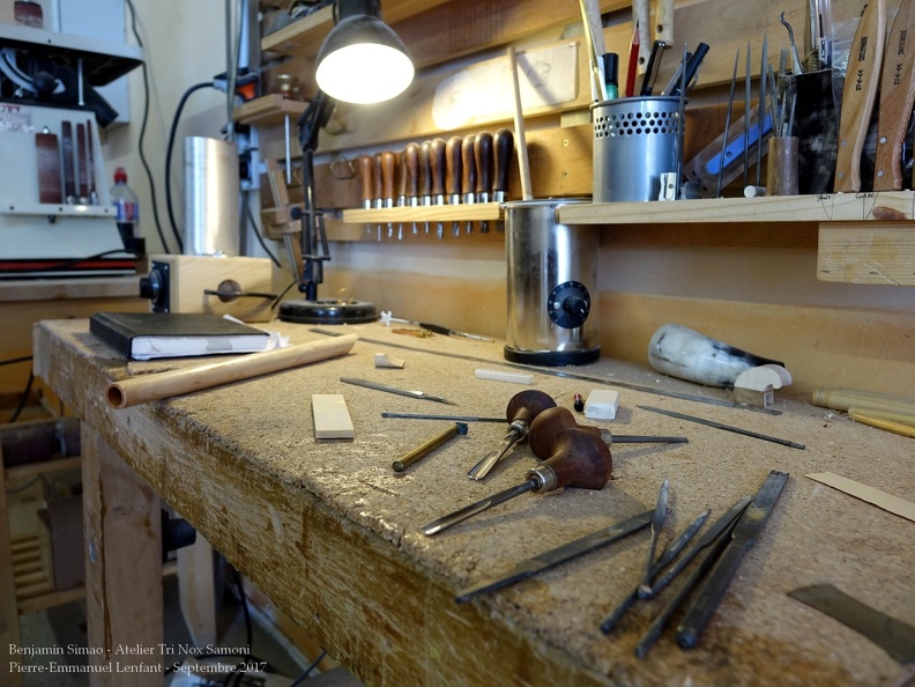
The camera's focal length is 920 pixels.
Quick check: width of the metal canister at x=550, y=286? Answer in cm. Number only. 9.4
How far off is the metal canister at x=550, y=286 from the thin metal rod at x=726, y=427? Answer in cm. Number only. 27.1
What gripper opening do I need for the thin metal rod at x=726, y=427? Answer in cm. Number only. 0.5
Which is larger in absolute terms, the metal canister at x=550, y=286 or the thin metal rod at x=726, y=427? metal canister
